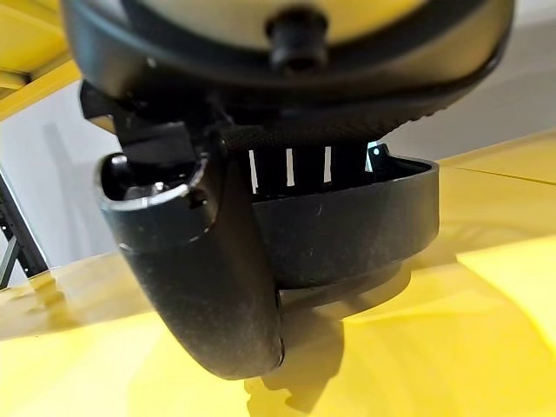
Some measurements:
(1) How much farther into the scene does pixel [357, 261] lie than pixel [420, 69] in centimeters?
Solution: 4.1
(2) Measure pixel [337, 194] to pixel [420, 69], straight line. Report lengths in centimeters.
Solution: 4.0
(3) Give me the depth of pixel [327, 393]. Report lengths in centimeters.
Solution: 9.1
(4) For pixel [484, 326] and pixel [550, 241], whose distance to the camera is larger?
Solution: pixel [550, 241]
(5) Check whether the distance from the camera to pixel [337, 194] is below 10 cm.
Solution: yes
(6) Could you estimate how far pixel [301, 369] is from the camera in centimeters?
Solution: 10.4
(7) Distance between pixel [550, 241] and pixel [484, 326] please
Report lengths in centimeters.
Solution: 7.6
